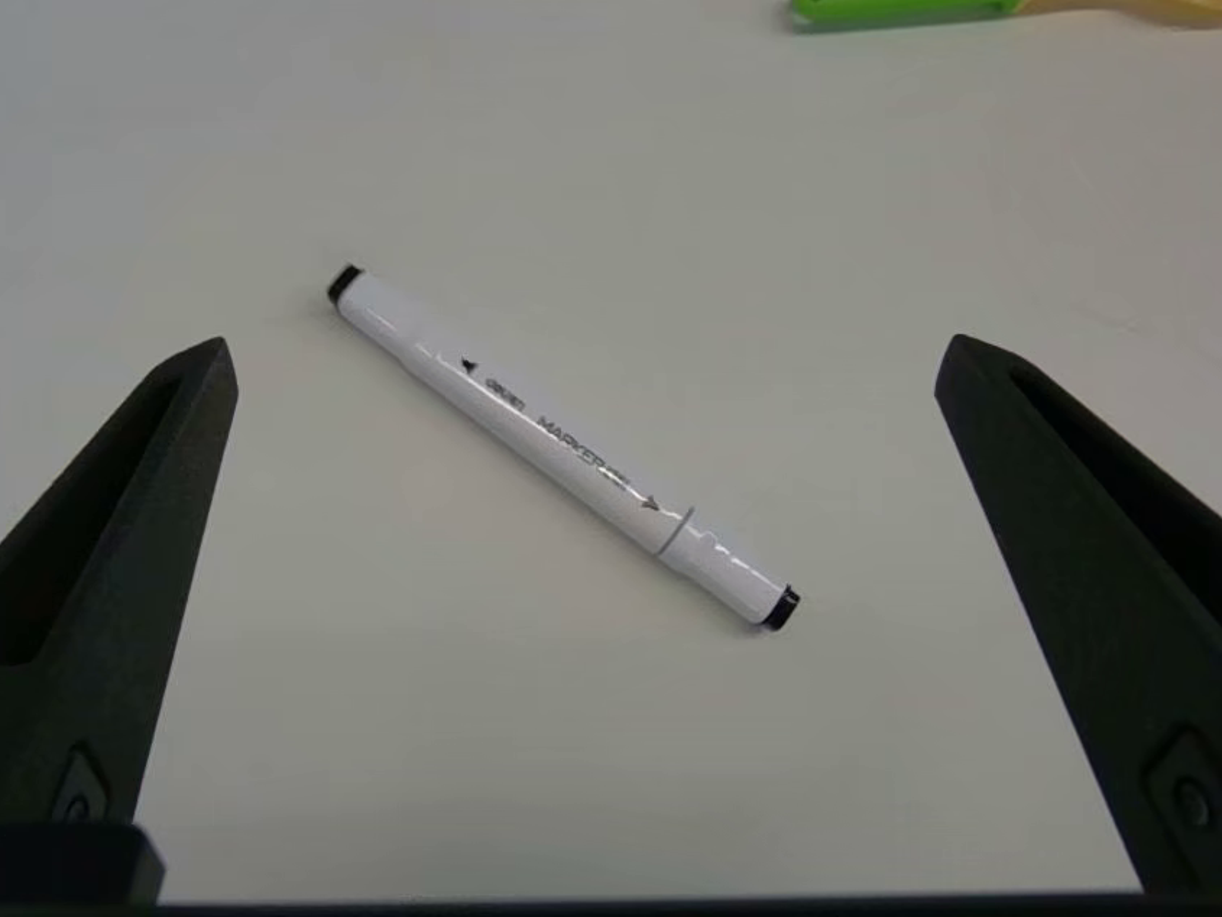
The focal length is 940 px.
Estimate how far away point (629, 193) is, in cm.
28.9
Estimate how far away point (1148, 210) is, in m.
0.299
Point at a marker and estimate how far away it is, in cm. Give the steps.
Location: (382, 311)
Edge pixels: (336, 277), (788, 617)
Apparent span = √((788 − 336)² + (617 − 277)²) = 566 px
True span ≈ 15.3 cm
Depth = focal length × true span ÷ apparent span = 940 × 15.3 ÷ 566 = 25.4 cm
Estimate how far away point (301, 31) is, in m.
0.299
